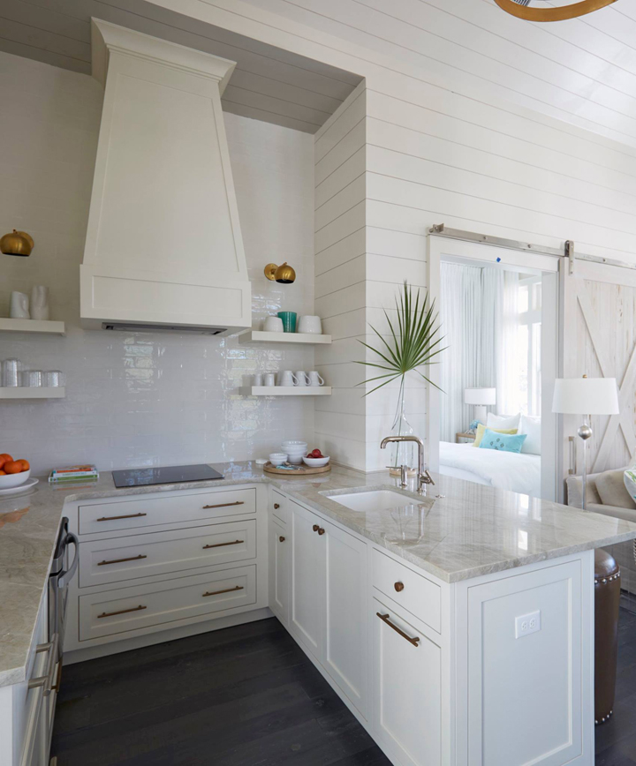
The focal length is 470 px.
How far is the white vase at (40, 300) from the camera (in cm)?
257.2
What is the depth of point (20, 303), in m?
2.516
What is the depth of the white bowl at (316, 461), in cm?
290.4
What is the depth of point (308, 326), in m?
3.238
